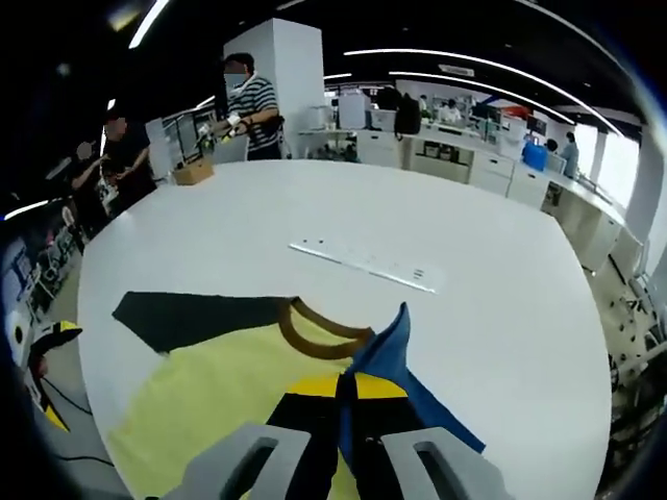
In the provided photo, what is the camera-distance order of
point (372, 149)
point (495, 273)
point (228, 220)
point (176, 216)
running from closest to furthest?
point (495, 273)
point (228, 220)
point (176, 216)
point (372, 149)

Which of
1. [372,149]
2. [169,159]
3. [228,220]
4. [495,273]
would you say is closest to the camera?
[495,273]

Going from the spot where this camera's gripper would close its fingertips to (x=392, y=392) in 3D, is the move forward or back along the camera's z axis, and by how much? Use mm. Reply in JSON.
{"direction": "back", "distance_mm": 47}

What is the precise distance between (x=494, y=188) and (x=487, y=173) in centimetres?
15.4

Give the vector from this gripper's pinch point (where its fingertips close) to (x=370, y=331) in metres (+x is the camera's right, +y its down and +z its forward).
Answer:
(0.025, 0.026, 0.148)

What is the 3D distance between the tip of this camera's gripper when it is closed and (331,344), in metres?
0.145

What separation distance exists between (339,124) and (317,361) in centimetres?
247.3

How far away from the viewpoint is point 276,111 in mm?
1160

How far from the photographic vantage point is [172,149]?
11.887 ft

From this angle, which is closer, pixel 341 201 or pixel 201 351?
pixel 201 351

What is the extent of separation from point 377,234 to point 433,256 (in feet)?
0.418

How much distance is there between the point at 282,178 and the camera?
793mm

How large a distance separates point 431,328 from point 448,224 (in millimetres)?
312

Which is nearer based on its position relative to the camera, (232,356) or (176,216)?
(232,356)

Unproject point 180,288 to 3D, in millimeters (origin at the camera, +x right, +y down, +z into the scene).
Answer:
(-335, 40, 367)

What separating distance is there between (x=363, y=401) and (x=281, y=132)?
1.676 m

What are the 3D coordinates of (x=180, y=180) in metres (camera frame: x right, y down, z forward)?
(-0.987, -0.537, 1.000)

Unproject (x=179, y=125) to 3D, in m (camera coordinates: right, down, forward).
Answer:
(-4.059, -3.573, 3.476)

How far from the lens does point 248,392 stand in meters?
0.213

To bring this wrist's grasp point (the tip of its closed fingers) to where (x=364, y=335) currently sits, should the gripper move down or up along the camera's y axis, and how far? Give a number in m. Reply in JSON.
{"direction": "down", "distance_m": 0.030}

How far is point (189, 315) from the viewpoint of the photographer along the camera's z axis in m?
0.300

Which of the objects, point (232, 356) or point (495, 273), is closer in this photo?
point (232, 356)

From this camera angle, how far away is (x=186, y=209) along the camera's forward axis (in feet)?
2.246

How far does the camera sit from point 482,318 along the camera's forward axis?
0.290m

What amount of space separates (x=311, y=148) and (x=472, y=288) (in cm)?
271.6

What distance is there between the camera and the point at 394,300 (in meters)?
0.332

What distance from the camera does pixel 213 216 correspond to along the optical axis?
60.0cm
